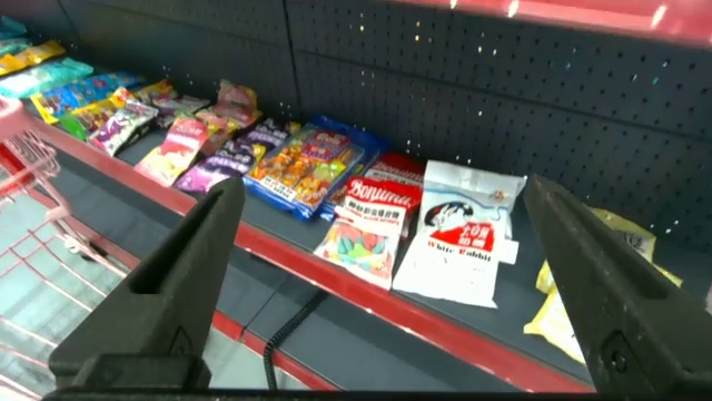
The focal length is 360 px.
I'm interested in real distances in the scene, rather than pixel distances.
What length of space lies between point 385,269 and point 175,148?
494 mm

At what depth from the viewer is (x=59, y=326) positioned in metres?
1.047

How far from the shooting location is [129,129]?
2.559 feet

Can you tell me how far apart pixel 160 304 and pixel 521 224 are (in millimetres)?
599

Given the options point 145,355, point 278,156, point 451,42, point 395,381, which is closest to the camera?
point 145,355

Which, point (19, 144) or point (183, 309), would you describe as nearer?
point (183, 309)

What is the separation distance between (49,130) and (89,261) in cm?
51.4

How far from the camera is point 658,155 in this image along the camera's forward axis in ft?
1.677

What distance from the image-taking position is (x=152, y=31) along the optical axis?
890mm

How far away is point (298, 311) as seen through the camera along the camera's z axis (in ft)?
3.065

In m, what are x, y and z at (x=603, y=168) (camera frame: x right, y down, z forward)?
(0.377, -0.051, 0.558)

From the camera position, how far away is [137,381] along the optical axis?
0.198 ft

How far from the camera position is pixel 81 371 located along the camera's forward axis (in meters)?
0.062

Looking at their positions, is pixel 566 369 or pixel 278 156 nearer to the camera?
pixel 566 369

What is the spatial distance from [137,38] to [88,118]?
0.266 metres

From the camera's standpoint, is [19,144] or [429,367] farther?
[429,367]

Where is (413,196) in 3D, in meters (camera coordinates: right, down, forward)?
(0.090, -0.009, 0.580)

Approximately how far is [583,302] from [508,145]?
57.0 cm

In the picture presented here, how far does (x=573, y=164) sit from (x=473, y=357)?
1.105 ft

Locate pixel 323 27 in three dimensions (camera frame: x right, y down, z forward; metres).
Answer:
(-0.059, -0.307, 0.640)

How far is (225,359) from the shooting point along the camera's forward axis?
3.167 ft

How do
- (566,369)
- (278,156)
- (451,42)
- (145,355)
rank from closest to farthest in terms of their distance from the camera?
(145,355) → (566,369) → (451,42) → (278,156)

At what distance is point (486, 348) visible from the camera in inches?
18.70
